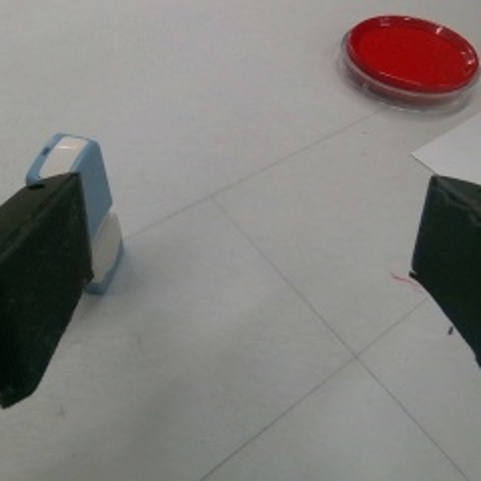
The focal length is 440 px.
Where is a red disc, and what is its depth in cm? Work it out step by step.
Pixel: (409, 53)
Endpoints: (350, 41), (478, 67)
Size in pixels = √((478 − 350)² + (67 − 41)²) = 131 px
True size ≈ 7.3 cm
Depth = focal length × true size ÷ size in pixels = 440 × 7.3 ÷ 131 = 24.5 cm
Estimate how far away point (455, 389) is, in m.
0.152
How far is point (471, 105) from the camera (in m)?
0.248
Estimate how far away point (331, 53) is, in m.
0.272
